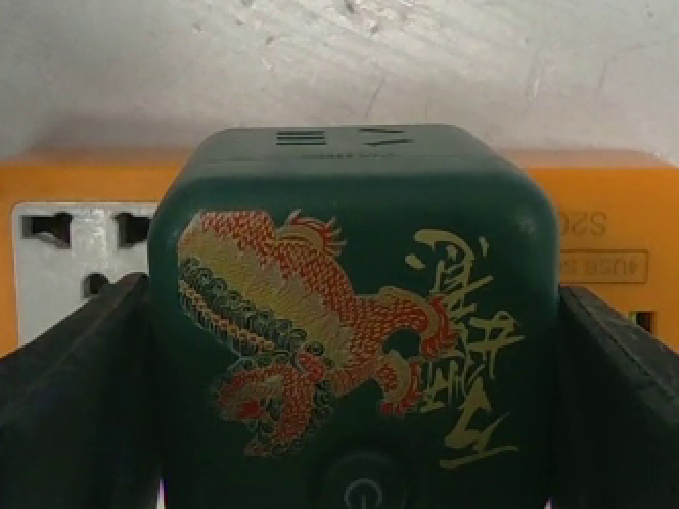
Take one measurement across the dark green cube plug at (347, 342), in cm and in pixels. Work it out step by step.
Physical size ≈ 5.2 cm
Endpoints: (156, 346), (552, 338)
Size in the image = √((552 - 156)² + (346 - 338)²) = 396 px
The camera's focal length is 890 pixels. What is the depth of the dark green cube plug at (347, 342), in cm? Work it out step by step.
Distance = focal length × physical size / size in the image = 890 × 5.2 / 396 = 11.7 cm
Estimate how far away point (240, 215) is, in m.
0.112
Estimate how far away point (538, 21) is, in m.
0.207
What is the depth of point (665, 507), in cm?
8.5
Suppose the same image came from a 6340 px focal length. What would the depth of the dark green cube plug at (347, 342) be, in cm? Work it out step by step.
Distance = focal length × physical size / size in the image = 6340 × 5.2 / 396 = 83.3 cm
